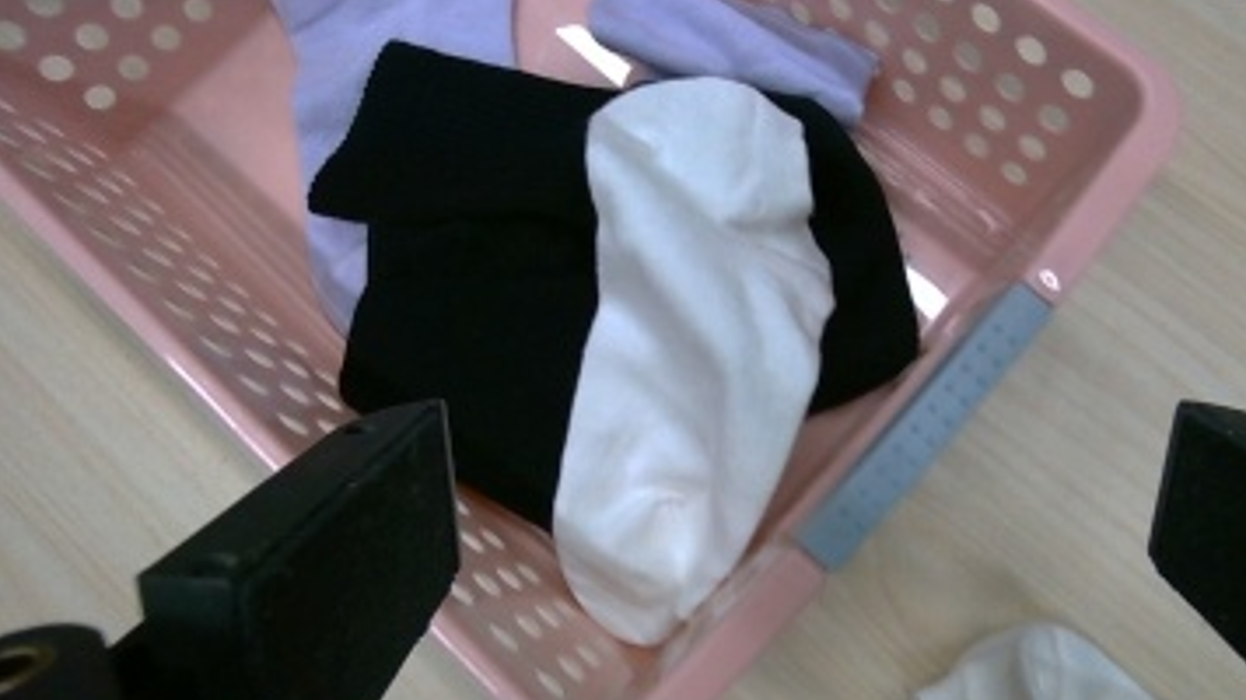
Physically, the white sock seen at (698, 372) is about 16 cm in length.
The z-distance from the camera to the pale lilac sock seen at (694, 33) is 25 cm.
